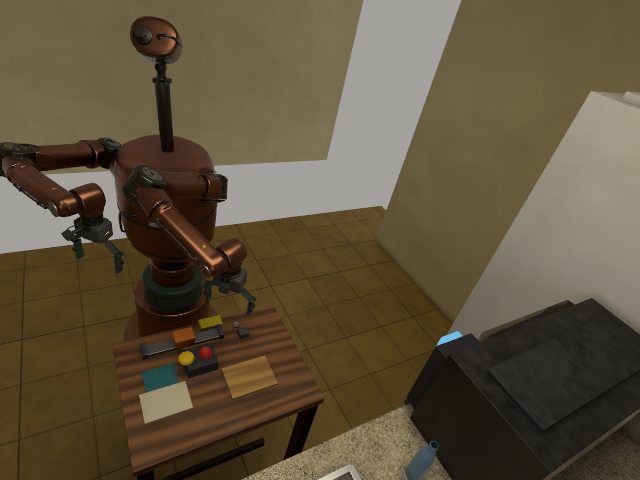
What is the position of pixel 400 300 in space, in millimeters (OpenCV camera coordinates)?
(626, 471, 3106)

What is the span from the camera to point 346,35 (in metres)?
4.005

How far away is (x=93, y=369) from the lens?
2.163m

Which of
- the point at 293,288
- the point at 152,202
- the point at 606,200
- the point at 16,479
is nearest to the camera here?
the point at 152,202

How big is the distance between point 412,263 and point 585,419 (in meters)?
2.334

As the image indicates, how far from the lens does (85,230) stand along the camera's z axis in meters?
1.229

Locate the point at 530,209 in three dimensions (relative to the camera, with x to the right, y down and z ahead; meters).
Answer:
(0.842, -0.122, 1.596)

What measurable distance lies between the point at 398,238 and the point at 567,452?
256.3cm

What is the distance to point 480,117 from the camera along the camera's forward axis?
8.425 ft

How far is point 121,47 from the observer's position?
124.94 inches

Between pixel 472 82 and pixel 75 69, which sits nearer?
pixel 472 82

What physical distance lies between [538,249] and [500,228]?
1013 mm

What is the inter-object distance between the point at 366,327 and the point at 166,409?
5.841 feet

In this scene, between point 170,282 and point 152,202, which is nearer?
point 152,202

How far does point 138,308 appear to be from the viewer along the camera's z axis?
6.568 ft

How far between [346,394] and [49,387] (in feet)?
5.178

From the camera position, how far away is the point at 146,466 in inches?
42.82

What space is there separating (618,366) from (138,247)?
1792 millimetres

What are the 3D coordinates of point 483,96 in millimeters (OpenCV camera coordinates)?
(1036, -909, 2528)

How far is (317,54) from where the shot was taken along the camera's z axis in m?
3.983

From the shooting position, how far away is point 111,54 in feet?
10.402

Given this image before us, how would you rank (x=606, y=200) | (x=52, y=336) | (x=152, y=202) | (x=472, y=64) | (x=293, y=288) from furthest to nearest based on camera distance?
(x=293, y=288) > (x=472, y=64) > (x=52, y=336) > (x=606, y=200) > (x=152, y=202)

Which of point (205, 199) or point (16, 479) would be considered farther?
point (16, 479)
